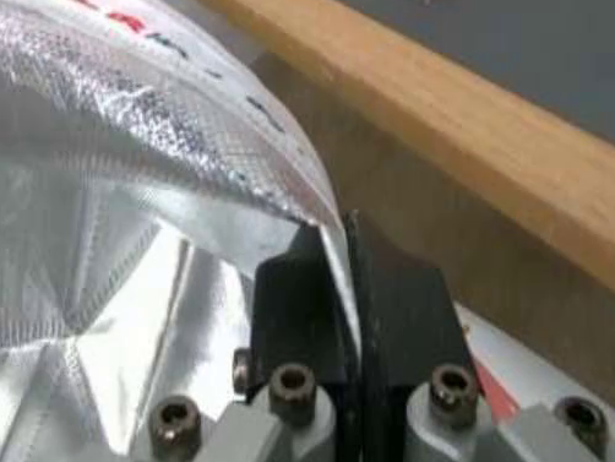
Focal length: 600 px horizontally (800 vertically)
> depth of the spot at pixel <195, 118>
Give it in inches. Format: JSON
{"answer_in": 4.9}
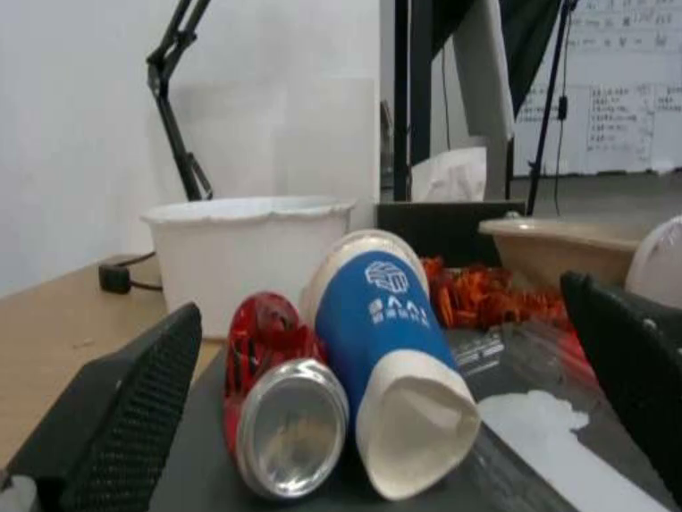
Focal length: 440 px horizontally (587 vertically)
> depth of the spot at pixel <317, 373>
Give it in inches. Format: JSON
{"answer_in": 7.9}
